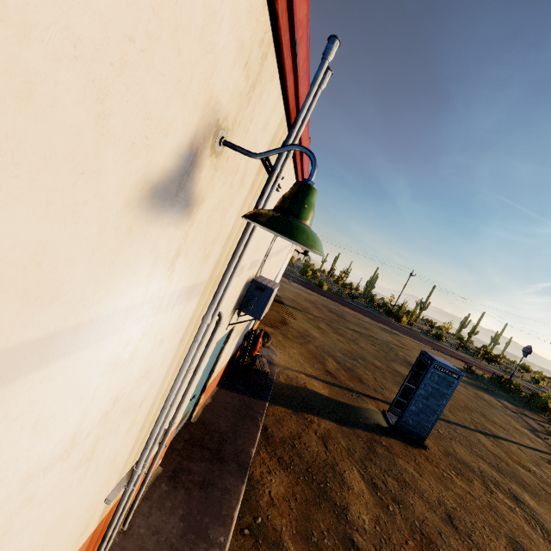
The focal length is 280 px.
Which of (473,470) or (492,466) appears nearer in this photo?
(473,470)

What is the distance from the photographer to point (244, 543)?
3.84m

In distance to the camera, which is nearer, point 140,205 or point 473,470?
point 140,205

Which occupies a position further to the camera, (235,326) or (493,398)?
(493,398)

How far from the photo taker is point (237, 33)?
112cm

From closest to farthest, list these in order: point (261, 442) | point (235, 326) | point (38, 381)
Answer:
point (38, 381)
point (235, 326)
point (261, 442)

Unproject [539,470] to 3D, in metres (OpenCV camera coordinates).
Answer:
(10.87, 8.03, 11.34)

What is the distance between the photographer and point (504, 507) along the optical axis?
25.0ft

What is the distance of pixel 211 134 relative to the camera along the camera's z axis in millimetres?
1294

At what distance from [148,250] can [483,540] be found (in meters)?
9.12

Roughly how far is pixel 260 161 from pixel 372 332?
24963 mm

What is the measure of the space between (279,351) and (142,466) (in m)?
8.58

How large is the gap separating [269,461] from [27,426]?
5402 mm

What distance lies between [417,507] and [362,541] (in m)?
2.32

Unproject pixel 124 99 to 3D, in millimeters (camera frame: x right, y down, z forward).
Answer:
(-428, -498, 780)

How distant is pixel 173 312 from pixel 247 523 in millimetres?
4110

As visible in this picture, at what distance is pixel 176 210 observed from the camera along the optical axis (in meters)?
1.31

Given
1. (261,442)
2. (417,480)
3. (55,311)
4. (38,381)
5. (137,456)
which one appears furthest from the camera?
(417,480)

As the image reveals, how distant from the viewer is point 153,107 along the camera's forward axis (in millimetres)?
892

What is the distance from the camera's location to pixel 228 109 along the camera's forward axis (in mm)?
1335

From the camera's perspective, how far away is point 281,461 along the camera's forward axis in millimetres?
5570

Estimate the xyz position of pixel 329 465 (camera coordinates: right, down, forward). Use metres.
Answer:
(1.18, 4.16, 6.04)

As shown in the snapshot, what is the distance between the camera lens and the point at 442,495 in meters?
6.84
